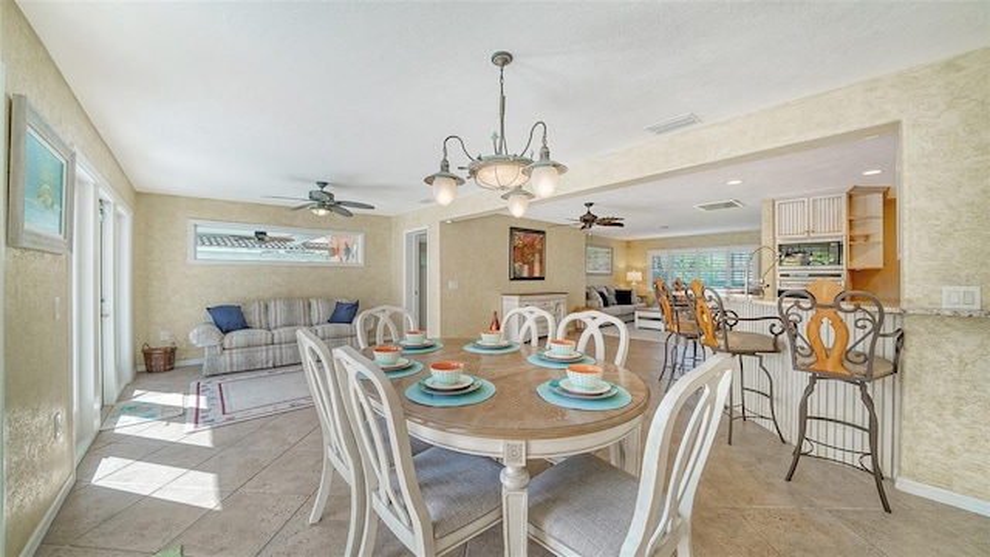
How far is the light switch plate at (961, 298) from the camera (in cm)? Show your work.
Edges: (941, 298), (981, 298)
Real size ≈ 20.2 cm
Size in the image = 981 − 941 = 40 px
Focal length ≈ 360 px
Distance = focal length × real size ÷ size in the image = 360 × 20.2 ÷ 40 = 181.8 cm
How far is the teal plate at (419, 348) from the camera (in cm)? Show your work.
Edges: (401, 350), (442, 346)
Real size ≈ 25.5 cm
Size in the image = √((442 − 401)² + (350 − 346)²) = 41 px
Distance = focal length × real size ÷ size in the image = 360 × 25.5 ÷ 41 = 223.9 cm
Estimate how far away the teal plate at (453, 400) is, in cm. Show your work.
Edges: (405, 395), (496, 390)
Real size ≈ 35.2 cm
Size in the image = √((496 − 405)² + (395 − 390)²) = 91 px
Distance = focal length × real size ÷ size in the image = 360 × 35.2 ÷ 91 = 139.3 cm
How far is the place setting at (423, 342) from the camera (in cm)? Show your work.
Edges: (398, 344), (438, 341)
Real size ≈ 25.6 cm
Size in the image = √((438 − 398)² + (344 − 341)²) = 40 px
Distance = focal length × real size ÷ size in the image = 360 × 25.6 ÷ 40 = 230.4 cm
